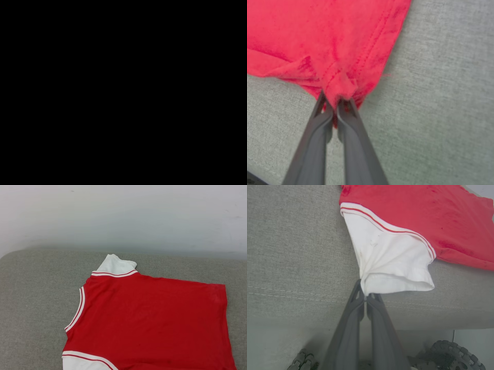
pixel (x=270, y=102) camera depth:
5.4 inches.
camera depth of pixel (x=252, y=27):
5.5 inches.
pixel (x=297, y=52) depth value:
5.3 inches.
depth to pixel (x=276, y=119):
5.3 inches.
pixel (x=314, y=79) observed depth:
5.0 inches.
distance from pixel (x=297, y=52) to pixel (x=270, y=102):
1.9 inches.
